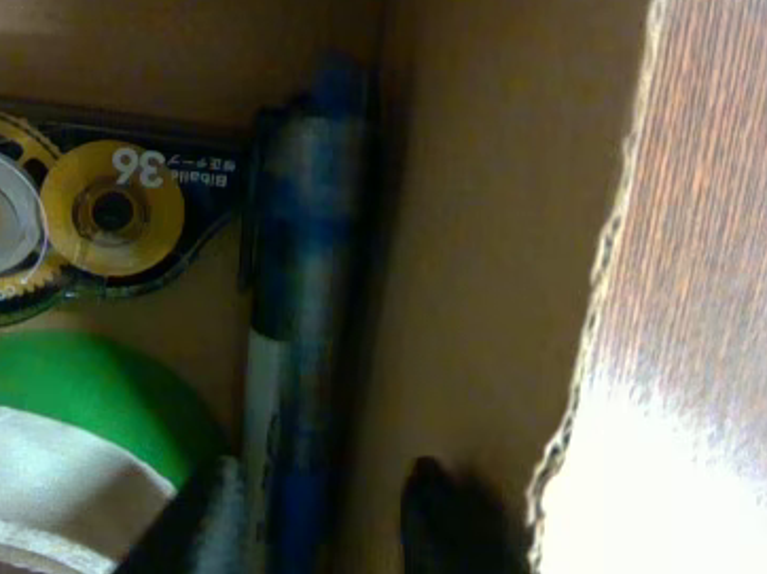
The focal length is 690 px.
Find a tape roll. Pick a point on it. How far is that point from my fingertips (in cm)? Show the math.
Where the fingertips would meet: pixel (326, 493), depth ≈ 9.5 cm
Tape roll: pixel (109, 191), depth ≈ 14.4 cm
Ahead = object depth - fingertip depth = 14.4 - 9.5 = 4.9 cm
Right of the fingertips ≈ -4.6 cm
Down from the fingertips ≈ -4.6 cm
Distance = √(ahead² + right² + down²) = √(4.9² + (-4.6)² + (-4.6)²) = 8.1 cm
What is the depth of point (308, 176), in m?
0.130
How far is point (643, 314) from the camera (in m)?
0.184
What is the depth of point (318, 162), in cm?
12.9
